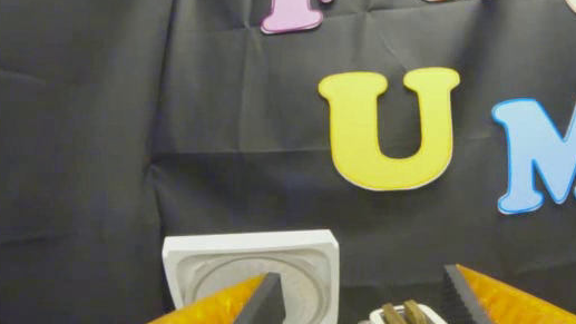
(1) what depth is pixel (559, 266) at
I need it in cm.
Solution: 69.0 cm
(2) what depth is pixel (173, 153) at
I need it in cm.
Solution: 107.6 cm
(3) what depth is pixel (326, 48) at
I need it in cm.
Solution: 94.2 cm
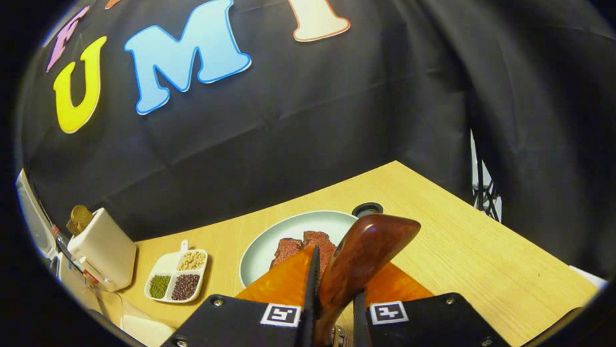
(4) what depth is pixel (362, 168) at
I need it in cm.
Solution: 59.8 cm
(5) what depth is pixel (244, 78) at
I need it in cm.
Solution: 48.1 cm
(6) what depth is pixel (409, 133) at
I need it in cm.
Solution: 55.3 cm
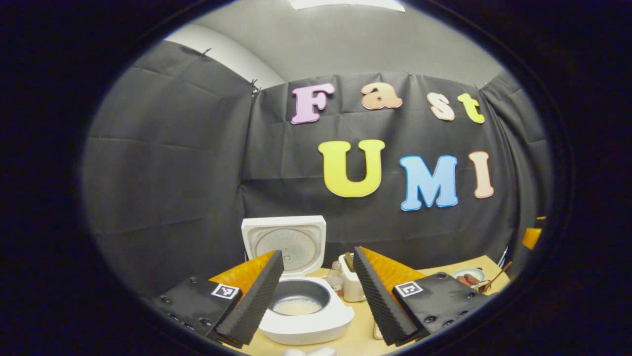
(7) what depth is pixel (441, 116) at
I need it in cm.
Solution: 69.1 cm
(8) what depth is pixel (298, 84) at
I need it in cm.
Solution: 102.9 cm
(9) what depth is pixel (222, 136) at
I need it in cm.
Solution: 87.0 cm
